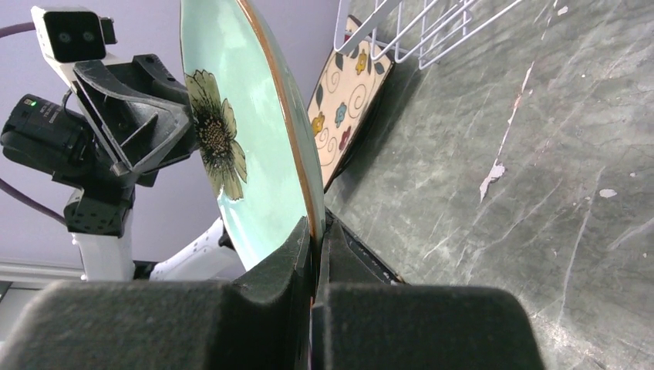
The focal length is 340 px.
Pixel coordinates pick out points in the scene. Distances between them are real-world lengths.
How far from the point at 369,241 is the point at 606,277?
25.2cm

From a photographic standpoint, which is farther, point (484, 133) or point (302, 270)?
point (484, 133)

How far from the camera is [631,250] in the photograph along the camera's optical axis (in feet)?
0.582

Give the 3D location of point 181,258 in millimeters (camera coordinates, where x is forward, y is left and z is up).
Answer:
(483, 220, -109)

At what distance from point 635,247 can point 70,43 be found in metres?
0.433

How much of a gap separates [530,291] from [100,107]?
1.157 feet

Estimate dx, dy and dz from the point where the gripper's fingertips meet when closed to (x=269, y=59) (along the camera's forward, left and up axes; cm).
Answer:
(-4.0, 1.5, 5.9)

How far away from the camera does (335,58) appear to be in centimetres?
55.6

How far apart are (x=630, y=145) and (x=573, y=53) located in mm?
80

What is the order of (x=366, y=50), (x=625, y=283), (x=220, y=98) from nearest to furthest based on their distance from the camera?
(x=625, y=283)
(x=220, y=98)
(x=366, y=50)

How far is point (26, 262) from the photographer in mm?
662

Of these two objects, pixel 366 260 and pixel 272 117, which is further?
pixel 366 260

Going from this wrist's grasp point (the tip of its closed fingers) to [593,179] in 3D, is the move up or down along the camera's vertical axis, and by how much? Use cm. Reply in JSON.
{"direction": "up", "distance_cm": 2.1}

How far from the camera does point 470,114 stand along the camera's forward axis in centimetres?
30.6

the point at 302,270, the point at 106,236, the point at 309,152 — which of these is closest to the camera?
the point at 302,270

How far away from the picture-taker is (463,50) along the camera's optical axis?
1.096ft

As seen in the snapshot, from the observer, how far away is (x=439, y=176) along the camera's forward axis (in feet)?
1.067

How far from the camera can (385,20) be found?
0.503 metres

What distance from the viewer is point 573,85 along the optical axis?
225mm

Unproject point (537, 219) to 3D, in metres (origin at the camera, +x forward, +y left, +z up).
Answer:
(0.228, -0.140, -0.025)

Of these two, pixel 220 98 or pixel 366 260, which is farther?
pixel 366 260

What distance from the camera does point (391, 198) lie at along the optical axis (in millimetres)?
390

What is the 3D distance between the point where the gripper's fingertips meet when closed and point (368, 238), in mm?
276

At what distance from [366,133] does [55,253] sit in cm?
68.6

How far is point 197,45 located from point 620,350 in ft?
0.977

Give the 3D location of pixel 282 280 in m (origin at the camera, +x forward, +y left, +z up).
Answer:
(0.079, 0.012, -0.023)

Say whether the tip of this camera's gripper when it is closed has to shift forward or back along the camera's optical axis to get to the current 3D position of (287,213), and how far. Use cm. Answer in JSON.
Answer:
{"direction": "forward", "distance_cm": 4.6}
